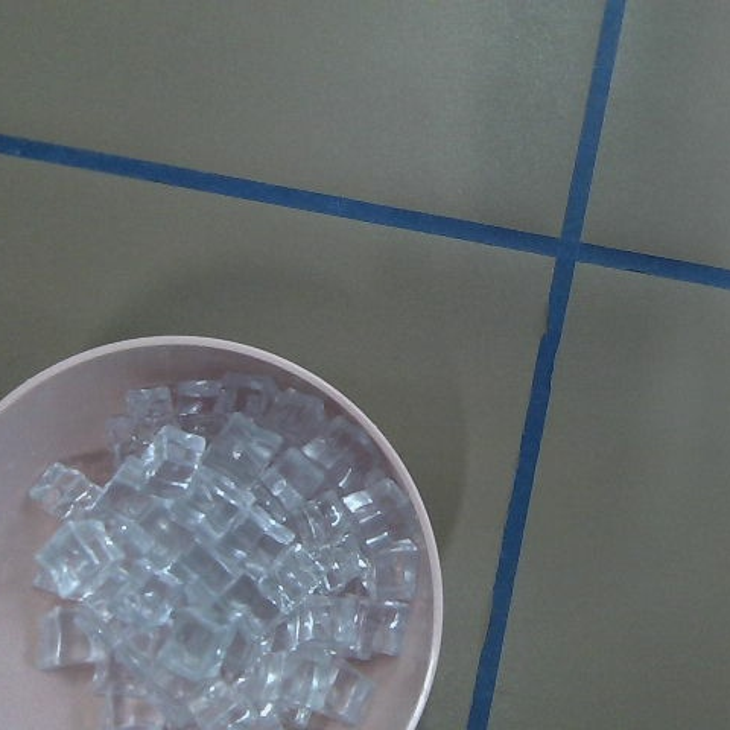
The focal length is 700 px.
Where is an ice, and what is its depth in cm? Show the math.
Location: (66, 493)
Edge pixels: (42, 474), (86, 510)
Size in pixels = sqrt((86 - 42)**2 + (510 - 474)**2) = 57 px
Real size ~ 2.5 cm
Distance from the camera = focal length * real size / size in pixels = 700 * 2.5 / 57 = 30.7 cm
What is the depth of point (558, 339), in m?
0.358
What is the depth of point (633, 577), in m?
0.354
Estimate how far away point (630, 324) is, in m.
0.358
